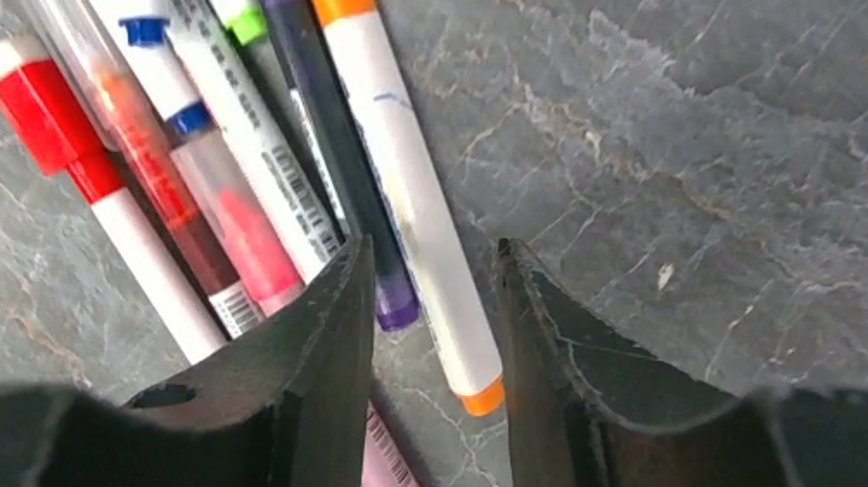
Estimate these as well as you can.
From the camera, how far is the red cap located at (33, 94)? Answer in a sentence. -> The range from the camera to the red cap located at (33, 94) is 16.2 centimetres.
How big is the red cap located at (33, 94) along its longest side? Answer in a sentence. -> At full length, the red cap located at (33, 94) measures close to 4.0 centimetres.
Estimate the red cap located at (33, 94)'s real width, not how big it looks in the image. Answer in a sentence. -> Edge to edge, the red cap located at (33, 94) spans 1.4 centimetres.
